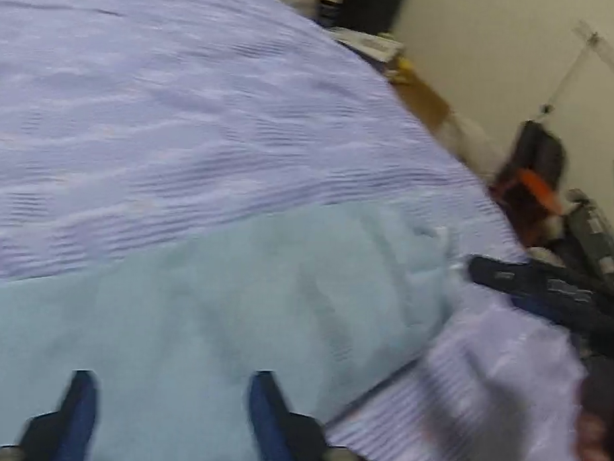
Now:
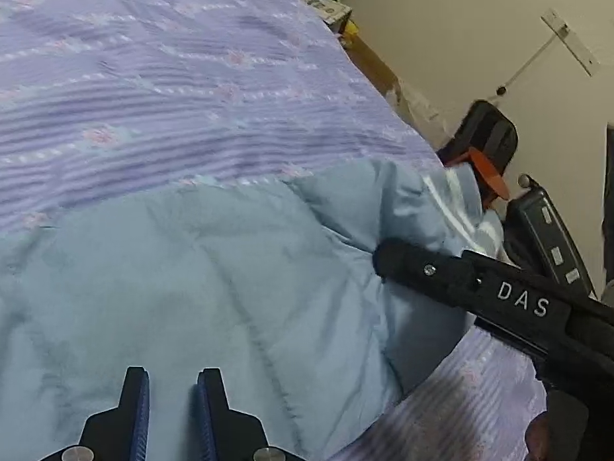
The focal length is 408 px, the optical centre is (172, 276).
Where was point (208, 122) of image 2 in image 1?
[305, 173]
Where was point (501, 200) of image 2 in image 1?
[555, 217]
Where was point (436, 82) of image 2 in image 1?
[487, 108]
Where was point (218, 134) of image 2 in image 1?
[312, 182]
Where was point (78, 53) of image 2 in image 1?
[206, 124]
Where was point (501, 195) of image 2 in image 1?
[555, 212]
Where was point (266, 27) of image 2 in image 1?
[333, 88]
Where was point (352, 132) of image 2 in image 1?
[407, 171]
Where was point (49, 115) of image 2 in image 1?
[199, 170]
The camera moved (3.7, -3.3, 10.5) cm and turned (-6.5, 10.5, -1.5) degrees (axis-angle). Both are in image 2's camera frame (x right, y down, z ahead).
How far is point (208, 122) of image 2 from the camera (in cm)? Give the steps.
Match in image 1: (305, 173)
Lens distortion: too large to triangulate
Estimated depth ≈ 25.5 cm
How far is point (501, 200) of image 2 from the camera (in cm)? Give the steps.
Match in image 1: (555, 217)
Lens distortion: too large to triangulate
Estimated depth ≈ 114.5 cm
